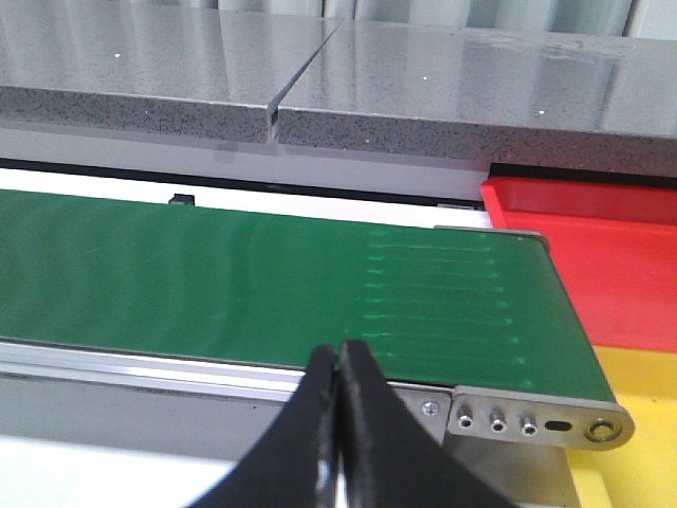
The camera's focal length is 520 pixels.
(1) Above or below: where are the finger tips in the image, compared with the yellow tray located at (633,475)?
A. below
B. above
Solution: B. above
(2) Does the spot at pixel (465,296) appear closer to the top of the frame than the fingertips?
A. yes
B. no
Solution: A. yes
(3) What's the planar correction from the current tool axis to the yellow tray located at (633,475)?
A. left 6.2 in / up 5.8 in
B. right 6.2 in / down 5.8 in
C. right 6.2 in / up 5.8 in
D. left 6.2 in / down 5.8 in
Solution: B. right 6.2 in / down 5.8 in
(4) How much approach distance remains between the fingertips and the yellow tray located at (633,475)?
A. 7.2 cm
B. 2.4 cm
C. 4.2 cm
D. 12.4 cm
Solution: D. 12.4 cm
